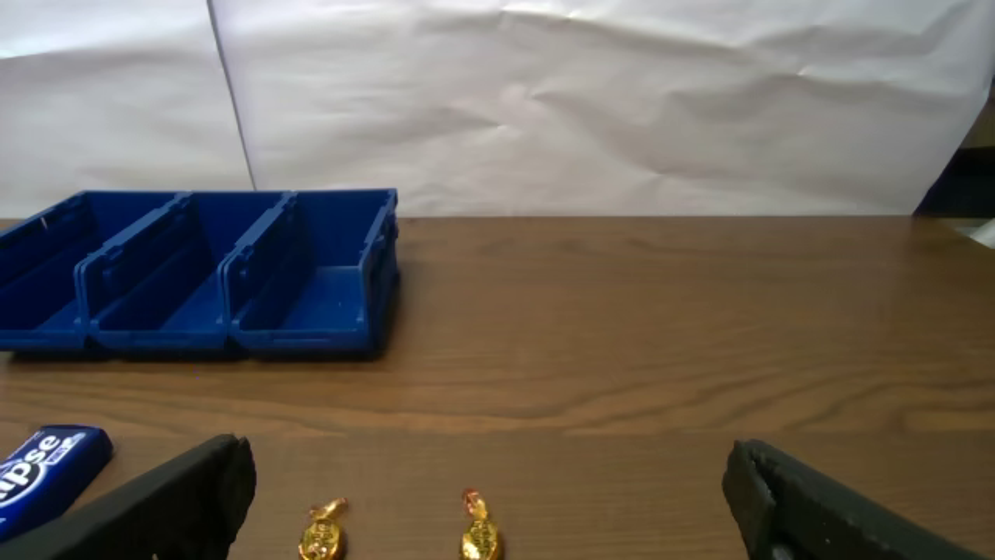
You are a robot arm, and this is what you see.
1. Give me the position of the gold-wrapped candy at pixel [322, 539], taking the gripper's closed fingertip point as the reference, in centimetres along the camera axes (x forward, y right, z up).
[15.2, -8.6, -9.6]
